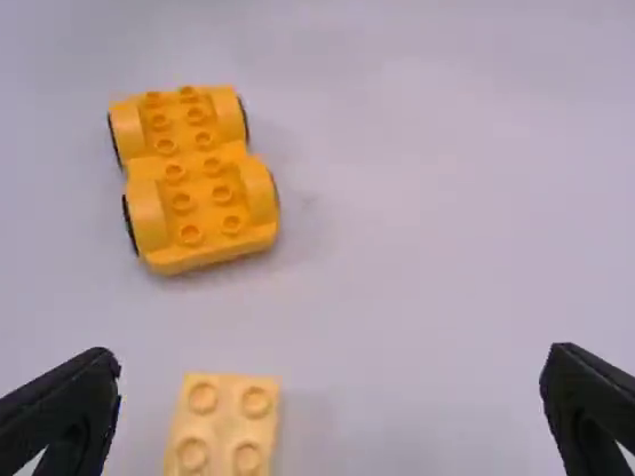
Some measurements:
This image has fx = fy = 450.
Measured sideways from the fingers, the position of the small studded yellow plastic block is 33mm left.
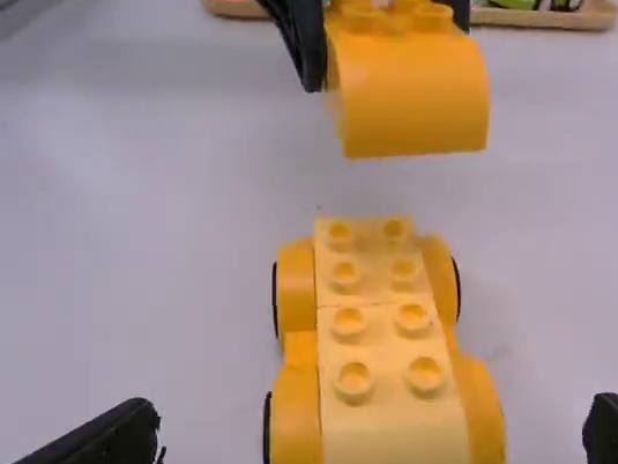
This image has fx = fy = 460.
Measured sideways from the fingers, the position of the assembled yellow wheeled chassis at x=387, y=400 is 3mm right.
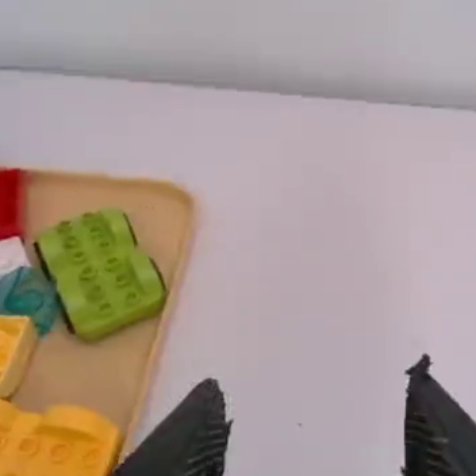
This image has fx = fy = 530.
Measured sideways from the fingers, the position of the tray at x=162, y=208 is 118mm left.
